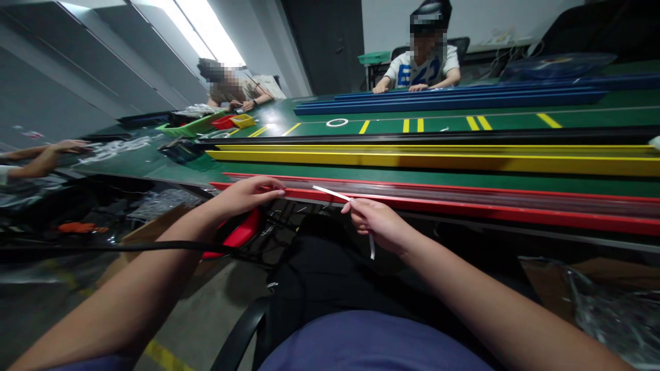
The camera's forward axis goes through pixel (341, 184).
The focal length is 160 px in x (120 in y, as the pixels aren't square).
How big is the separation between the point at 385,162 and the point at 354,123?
427 mm

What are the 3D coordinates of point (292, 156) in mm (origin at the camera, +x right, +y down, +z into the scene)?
(-163, -124, 530)

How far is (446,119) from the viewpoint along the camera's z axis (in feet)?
2.109

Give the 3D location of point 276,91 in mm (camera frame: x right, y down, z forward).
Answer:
(-734, -1395, 1799)

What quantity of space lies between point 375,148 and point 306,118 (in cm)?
61.9

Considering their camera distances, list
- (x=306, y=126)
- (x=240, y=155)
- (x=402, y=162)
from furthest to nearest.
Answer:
1. (x=306, y=126)
2. (x=240, y=155)
3. (x=402, y=162)

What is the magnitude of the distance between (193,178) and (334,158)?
562mm

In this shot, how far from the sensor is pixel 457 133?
1.778 ft

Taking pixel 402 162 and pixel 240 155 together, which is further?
pixel 240 155

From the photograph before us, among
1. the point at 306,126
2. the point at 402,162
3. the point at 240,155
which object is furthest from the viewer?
the point at 306,126

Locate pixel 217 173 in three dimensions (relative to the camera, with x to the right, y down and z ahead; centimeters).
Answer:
(-47.6, -5.3, 60.8)

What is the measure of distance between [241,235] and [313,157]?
462mm

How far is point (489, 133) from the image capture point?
0.516m

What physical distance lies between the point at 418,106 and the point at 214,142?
3.265ft

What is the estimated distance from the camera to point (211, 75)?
1.137 meters

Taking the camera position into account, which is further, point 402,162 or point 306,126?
point 306,126

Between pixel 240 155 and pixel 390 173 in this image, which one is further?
pixel 240 155

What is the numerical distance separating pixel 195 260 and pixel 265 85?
2.291m

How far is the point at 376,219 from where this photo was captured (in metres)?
0.250

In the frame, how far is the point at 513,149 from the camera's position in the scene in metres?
0.385

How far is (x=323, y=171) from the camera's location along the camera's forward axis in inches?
19.43

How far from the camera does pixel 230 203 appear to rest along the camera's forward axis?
27.1 centimetres

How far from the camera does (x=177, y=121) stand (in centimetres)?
91.8
